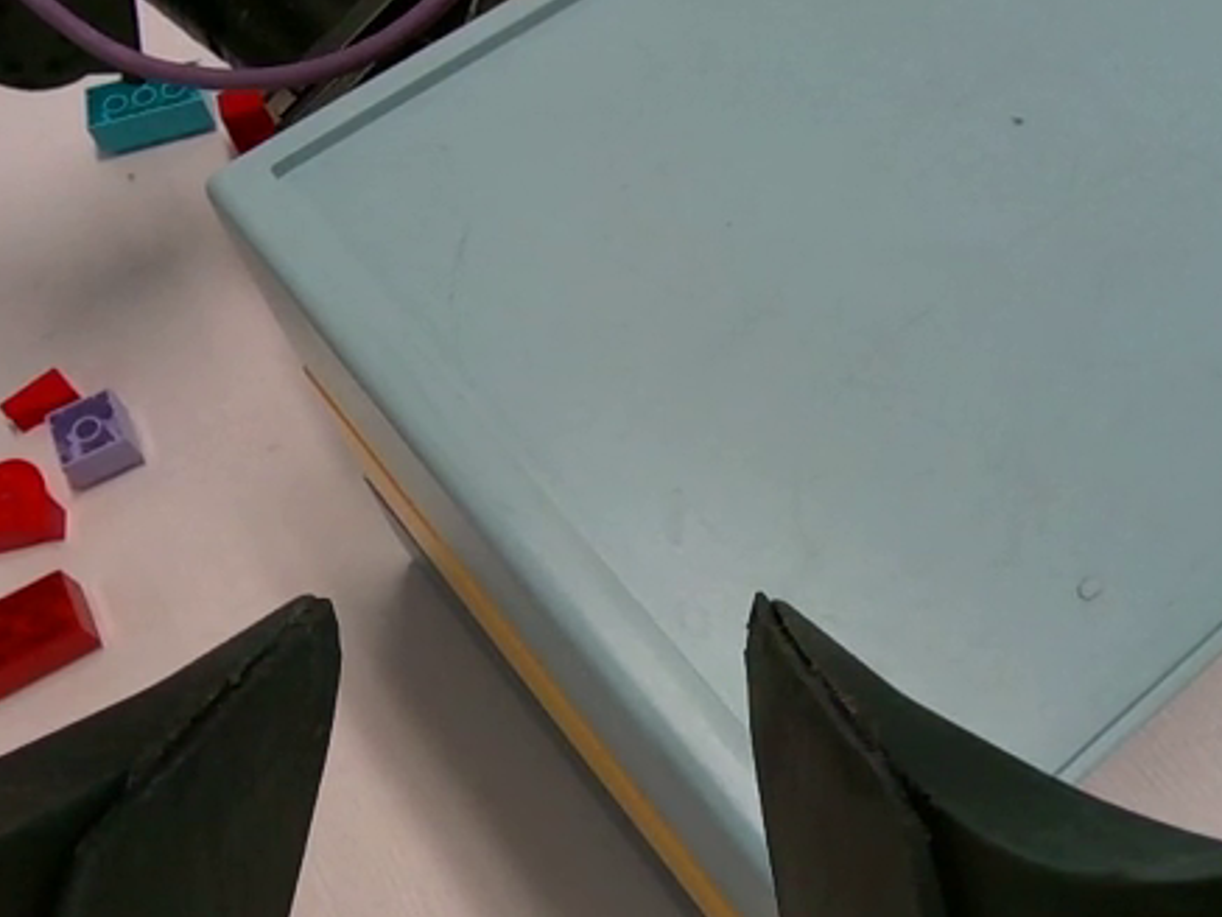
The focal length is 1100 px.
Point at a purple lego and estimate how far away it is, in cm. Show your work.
Location: (93, 431)
Endpoints: (78, 403), (109, 475)
Size in pixels = sqrt((109 - 78)^2 + (475 - 403)^2) = 78 px
True size ≈ 3.8 cm
Depth = focal length * true size / size in pixels = 1100 * 3.8 / 78 = 53.6 cm
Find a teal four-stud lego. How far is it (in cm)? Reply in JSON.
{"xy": [130, 116], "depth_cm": 58.2}
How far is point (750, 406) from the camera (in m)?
0.232
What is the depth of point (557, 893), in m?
0.412
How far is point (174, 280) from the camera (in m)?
0.556
